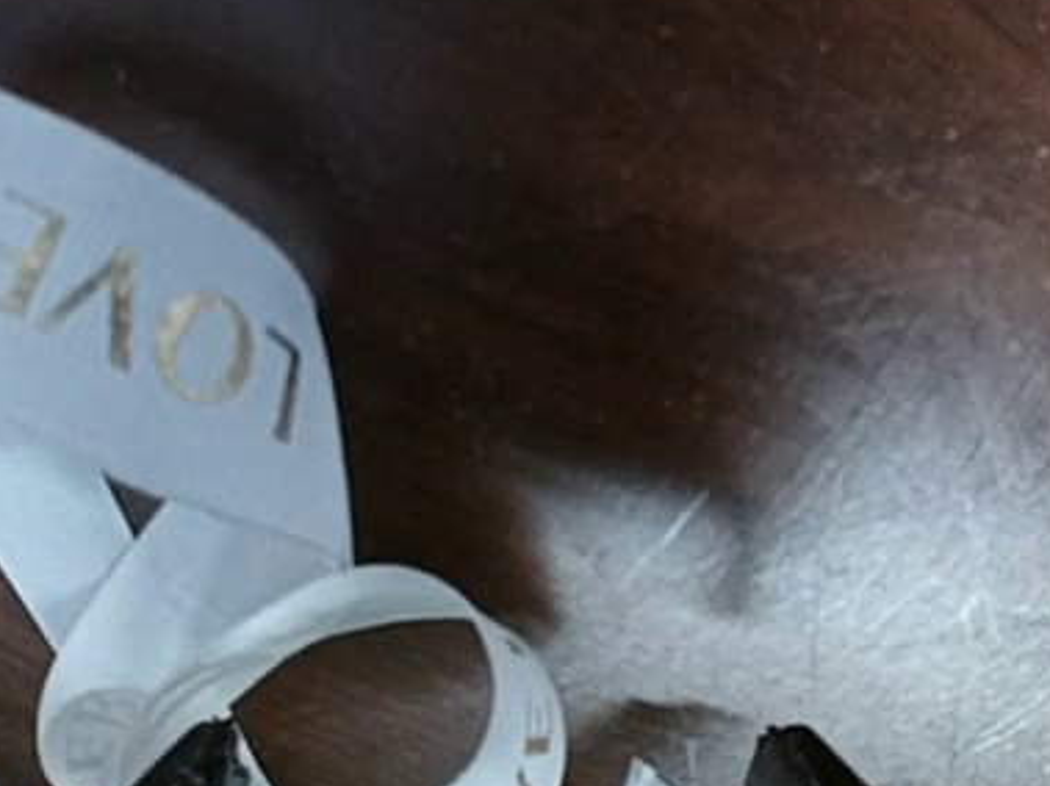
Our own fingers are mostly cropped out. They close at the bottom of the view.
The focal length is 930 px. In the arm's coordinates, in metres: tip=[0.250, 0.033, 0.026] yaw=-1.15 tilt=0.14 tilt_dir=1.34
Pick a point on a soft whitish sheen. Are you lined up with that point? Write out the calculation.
Soft whitish sheen: pixel (1020, 463)
Where the gripper would land: (514, 674)
Error right in the image ≈ 0.059 m
Error up in the image ≈ 0.032 m
Image right, in the arm's axes = (cos(yaw), sin(yaw)) = (cos(-1.15), sin(-1.15)) = (0.408, -0.913)
Image up, in the arm's axes = (-sin(yaw), cos(yaw)) = (0.913, 0.408)
Move = error right * image right + error up * image up = 0.059 * (0.408, -0.913) + 0.032 * (0.913, 0.408) = (0.053, -0.041) m
Goal = tip + move = (0.250, 0.033) + (0.053, -0.041) = (0.303, -0.008) m
Length of the move = sqrt(0.053^2 + (-0.041)^2) = 0.067 m
Lined up (within 0.02 m)? 0.067 >= 0.02, so no
